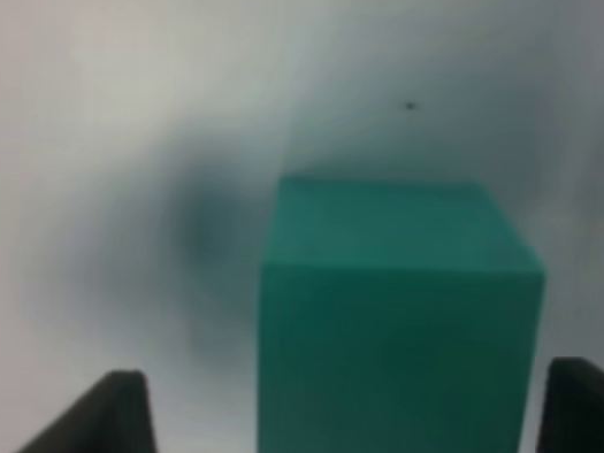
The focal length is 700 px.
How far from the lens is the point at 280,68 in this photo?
0.124 m

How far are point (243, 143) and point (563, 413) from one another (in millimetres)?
70

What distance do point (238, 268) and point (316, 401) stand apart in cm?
4.0

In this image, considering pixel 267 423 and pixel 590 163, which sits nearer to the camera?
pixel 267 423

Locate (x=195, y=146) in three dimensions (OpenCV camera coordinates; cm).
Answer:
(-2.0, -1.5, 12.9)

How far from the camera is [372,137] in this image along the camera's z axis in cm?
12.7

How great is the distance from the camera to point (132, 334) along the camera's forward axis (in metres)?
0.141

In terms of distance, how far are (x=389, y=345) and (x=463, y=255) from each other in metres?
0.017

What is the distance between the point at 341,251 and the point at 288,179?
0.033m

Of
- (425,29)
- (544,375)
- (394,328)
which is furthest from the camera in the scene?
(544,375)

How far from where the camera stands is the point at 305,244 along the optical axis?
0.102 meters

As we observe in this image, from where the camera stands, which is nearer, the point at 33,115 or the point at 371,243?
the point at 371,243

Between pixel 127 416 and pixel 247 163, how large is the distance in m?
0.049

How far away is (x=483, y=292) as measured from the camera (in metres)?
0.098

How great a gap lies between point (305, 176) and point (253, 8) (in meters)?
0.031

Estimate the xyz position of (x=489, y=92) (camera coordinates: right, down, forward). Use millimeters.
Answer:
(33, -24, 124)

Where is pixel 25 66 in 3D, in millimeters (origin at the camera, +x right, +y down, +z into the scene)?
(-48, -28, 125)

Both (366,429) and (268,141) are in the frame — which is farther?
(268,141)

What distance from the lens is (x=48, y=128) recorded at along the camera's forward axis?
12.8cm

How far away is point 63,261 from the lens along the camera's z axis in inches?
5.38

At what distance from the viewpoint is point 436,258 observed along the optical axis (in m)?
0.100

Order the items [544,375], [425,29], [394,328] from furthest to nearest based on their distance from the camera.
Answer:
[544,375] → [425,29] → [394,328]

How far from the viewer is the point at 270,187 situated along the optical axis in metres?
0.131
